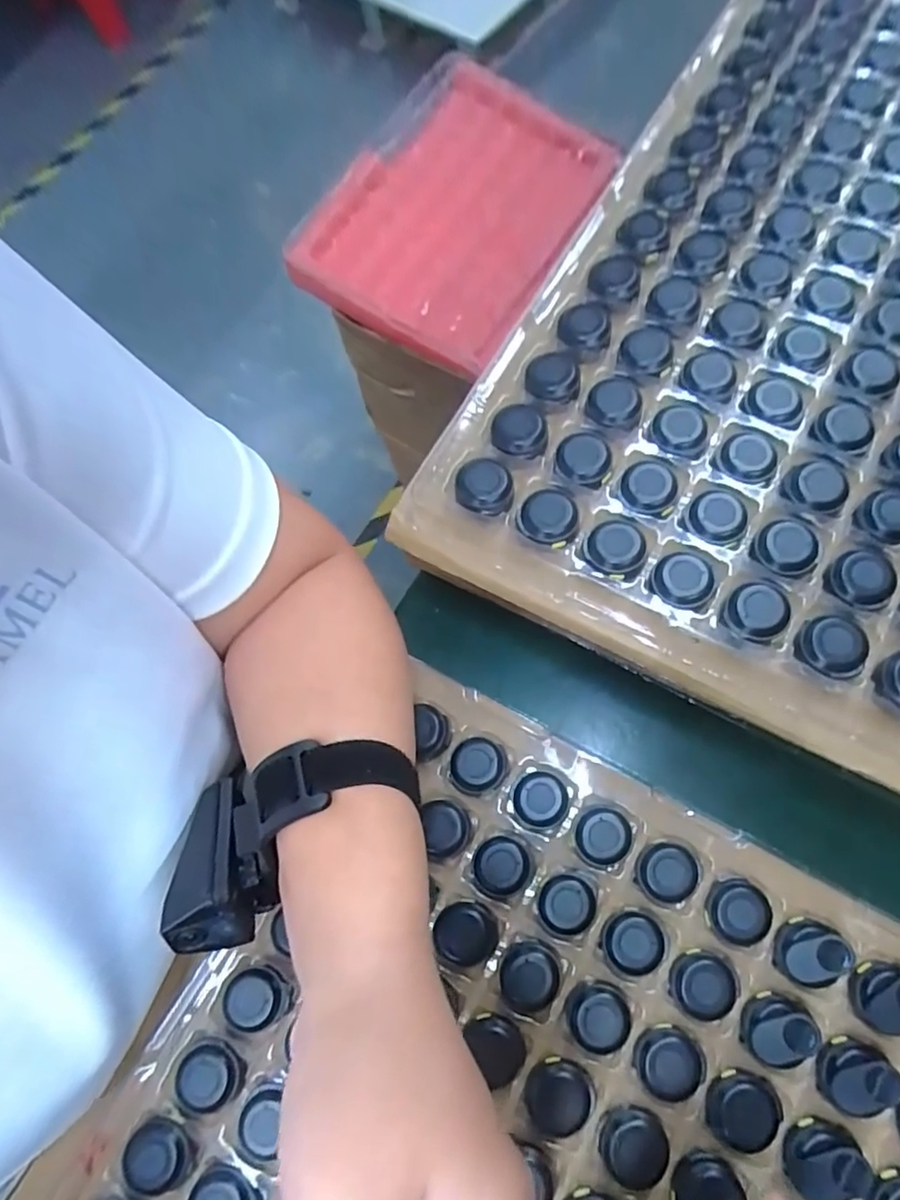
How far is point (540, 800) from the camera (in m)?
0.299
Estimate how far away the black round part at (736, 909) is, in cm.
28.1
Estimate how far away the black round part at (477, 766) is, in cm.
30.8
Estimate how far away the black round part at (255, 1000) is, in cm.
28.3
